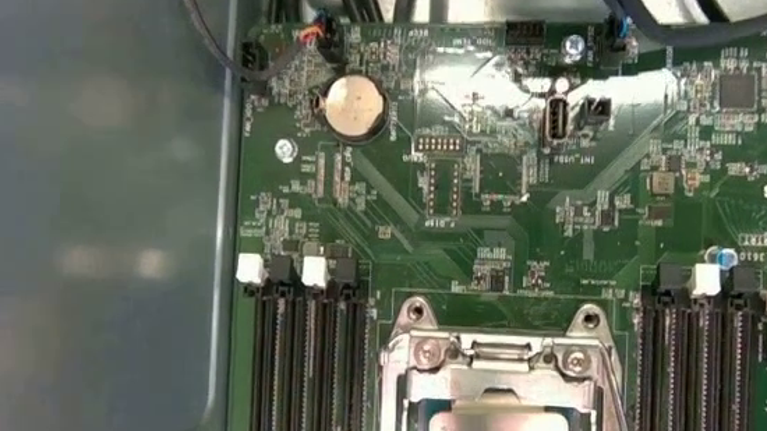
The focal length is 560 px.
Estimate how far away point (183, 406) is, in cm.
16.4
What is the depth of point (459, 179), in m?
0.181
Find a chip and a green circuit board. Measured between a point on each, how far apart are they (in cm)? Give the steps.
Chip: at (735, 87), depth ≈ 17.4 cm
Green circuit board: at (685, 161), depth ≈ 17.5 cm
Difference in the image plane ≈ 2.8 cm
Depth difference = 17.5 − 17.4 = 0.1 cm
Distance = √(difference in the image plane² + depth difference²) = √(2.8² + 0.1²) = 2.8 cm
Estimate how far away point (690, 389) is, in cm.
16.9
